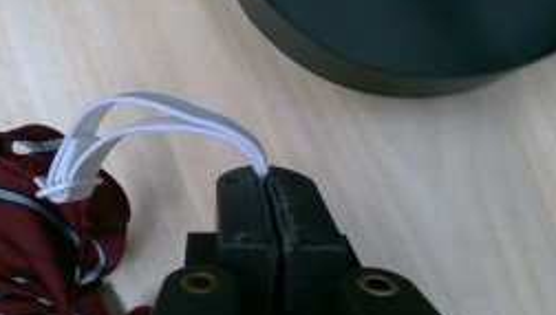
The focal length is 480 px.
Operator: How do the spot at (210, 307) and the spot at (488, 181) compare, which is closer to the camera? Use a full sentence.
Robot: In this photo, of the spot at (210, 307) and the spot at (488, 181), the one closer to the camera is the spot at (210, 307).
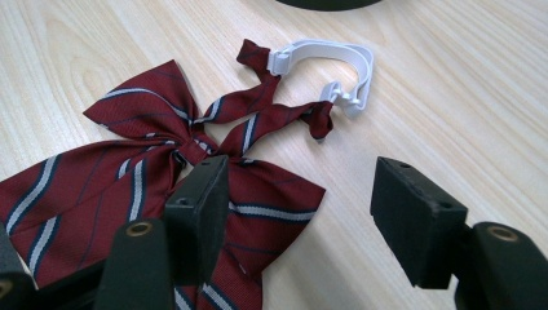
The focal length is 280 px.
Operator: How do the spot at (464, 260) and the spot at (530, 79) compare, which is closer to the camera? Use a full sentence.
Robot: In this photo, of the spot at (464, 260) and the spot at (530, 79), the one closer to the camera is the spot at (464, 260).
